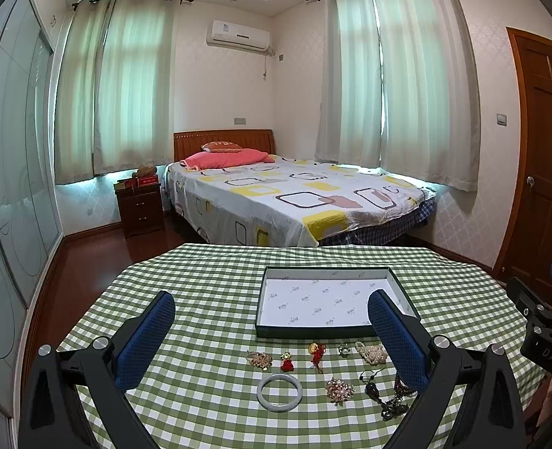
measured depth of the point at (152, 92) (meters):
1.92
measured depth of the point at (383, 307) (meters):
0.10
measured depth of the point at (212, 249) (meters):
0.78
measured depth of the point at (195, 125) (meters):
2.44
